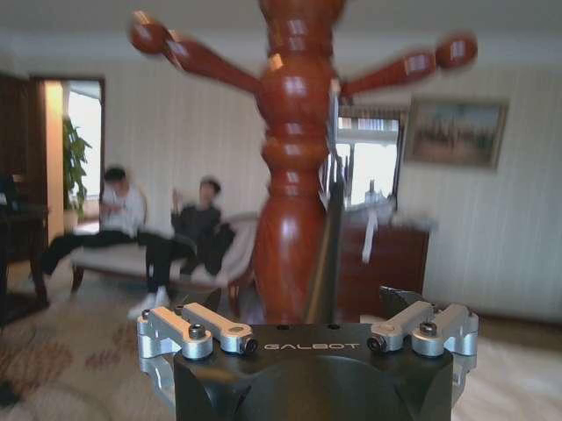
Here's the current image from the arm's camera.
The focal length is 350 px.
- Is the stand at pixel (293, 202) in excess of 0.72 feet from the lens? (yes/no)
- yes
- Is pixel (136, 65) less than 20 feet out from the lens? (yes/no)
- yes
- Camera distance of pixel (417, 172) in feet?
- 10.6 feet
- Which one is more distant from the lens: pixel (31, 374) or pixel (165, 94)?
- pixel (165, 94)
